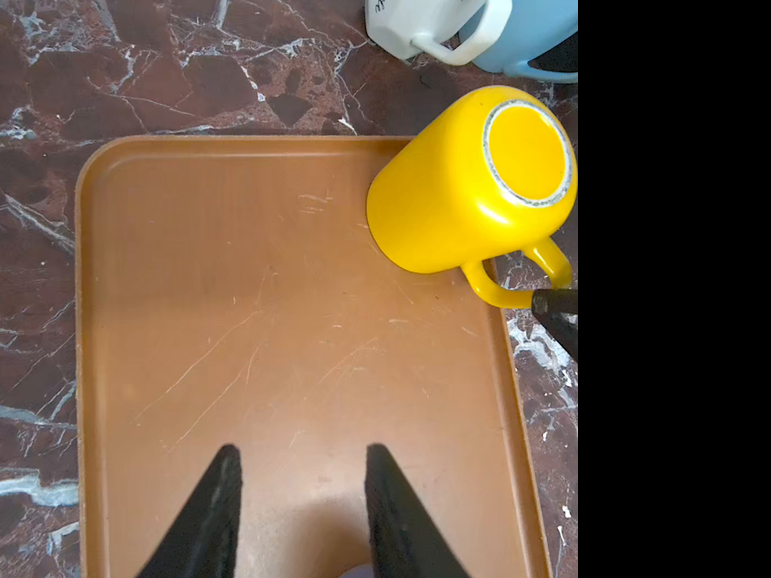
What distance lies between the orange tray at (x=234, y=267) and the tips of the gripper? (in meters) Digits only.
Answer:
0.154
